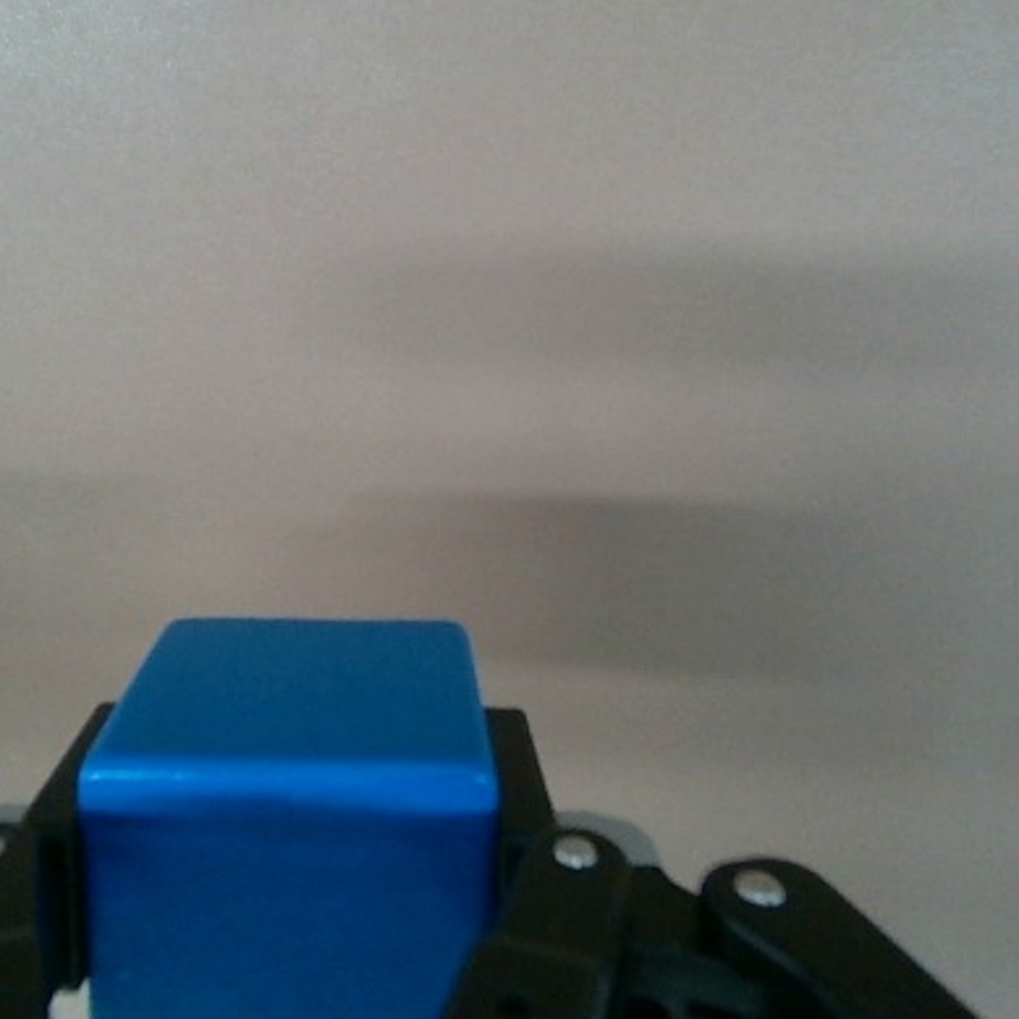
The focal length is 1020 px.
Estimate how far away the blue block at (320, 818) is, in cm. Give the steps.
Physical size ≈ 5.0 cm
Edge pixels: (82, 818), (496, 818)
Size in the image = 496 - 82 = 414 px
Depth = focal length * physical size / size in the image = 1020 * 5.0 / 414 = 12.3 cm
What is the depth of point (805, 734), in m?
0.312
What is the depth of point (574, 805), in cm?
32.3
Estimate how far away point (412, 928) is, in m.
0.122
